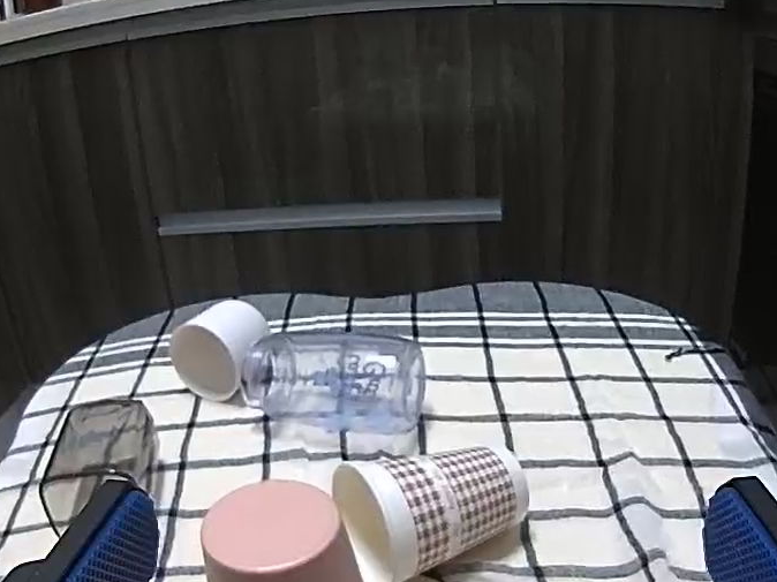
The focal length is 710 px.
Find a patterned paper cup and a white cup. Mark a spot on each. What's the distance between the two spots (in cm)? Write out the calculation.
Patterned paper cup: at (416, 513), depth ≈ 34.7 cm
White cup: at (211, 347), depth ≈ 53.5 cm
Gap in the image plane ≈ 17.7 cm
Depth gap = 53.5 − 34.7 = 18.8 cm
Straight-line distance = √(gap in the image plane² + depth gap²) = √(17.7² + 18.8²) = 25.8 cm
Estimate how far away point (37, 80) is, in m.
1.08
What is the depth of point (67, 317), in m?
1.27
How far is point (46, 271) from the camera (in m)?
1.23
